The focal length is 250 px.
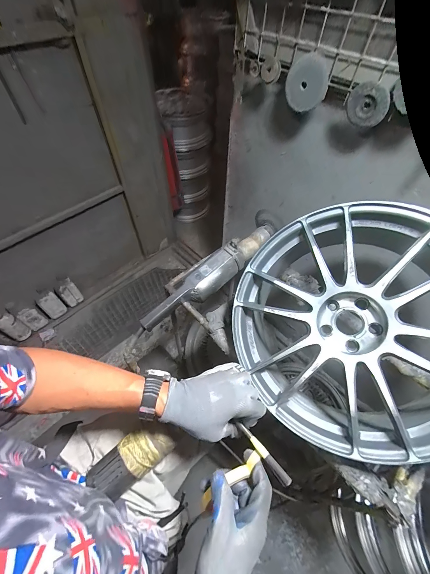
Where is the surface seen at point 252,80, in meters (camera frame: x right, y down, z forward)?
(0.109, -0.601, 0.726)

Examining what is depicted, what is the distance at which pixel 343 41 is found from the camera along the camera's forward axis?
531mm

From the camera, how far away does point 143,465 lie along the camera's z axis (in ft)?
1.221

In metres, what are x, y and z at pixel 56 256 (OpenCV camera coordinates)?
(-0.847, -0.163, 1.317)

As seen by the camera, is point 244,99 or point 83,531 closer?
point 83,531

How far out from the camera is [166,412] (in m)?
0.333

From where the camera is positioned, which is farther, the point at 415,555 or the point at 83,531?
the point at 415,555

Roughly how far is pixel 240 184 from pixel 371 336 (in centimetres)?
73.4

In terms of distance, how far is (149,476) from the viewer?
399 millimetres

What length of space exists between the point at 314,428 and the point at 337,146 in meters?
0.720

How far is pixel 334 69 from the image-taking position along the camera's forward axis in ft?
1.852

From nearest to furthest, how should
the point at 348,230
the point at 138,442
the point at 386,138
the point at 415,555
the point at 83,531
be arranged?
the point at 83,531 < the point at 138,442 < the point at 348,230 < the point at 386,138 < the point at 415,555

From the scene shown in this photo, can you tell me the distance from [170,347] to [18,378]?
112.3cm

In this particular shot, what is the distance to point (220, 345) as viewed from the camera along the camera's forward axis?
0.649m

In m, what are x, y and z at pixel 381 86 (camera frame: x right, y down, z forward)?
(0.346, -0.416, 0.516)

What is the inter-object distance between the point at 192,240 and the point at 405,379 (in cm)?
164.4

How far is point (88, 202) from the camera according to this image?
1.197m

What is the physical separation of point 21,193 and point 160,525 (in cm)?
123.1

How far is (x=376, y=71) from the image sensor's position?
518 millimetres

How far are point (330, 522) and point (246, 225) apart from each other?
49.13 inches

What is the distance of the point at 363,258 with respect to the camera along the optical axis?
78.2cm

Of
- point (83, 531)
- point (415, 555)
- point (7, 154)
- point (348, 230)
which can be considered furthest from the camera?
point (7, 154)

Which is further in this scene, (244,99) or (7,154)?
(7,154)
